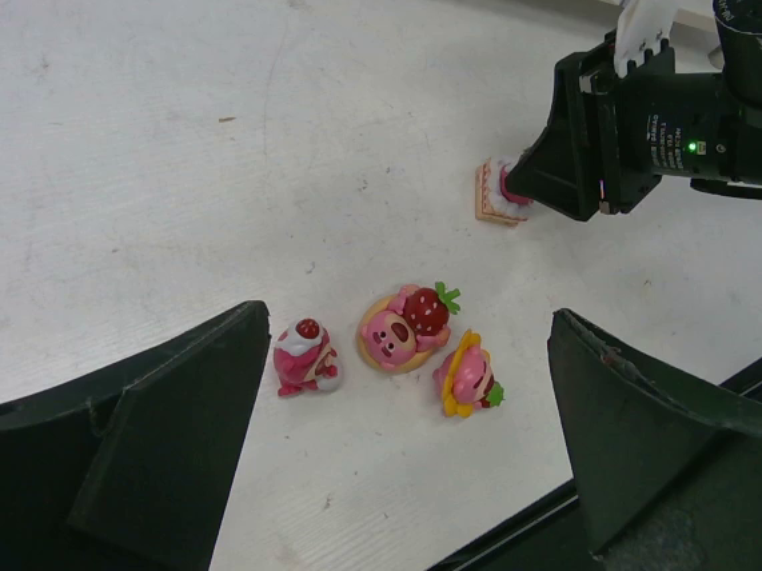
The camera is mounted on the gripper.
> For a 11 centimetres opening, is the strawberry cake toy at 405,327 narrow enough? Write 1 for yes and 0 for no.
1
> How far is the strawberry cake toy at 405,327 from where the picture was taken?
Maybe 13.5 inches.
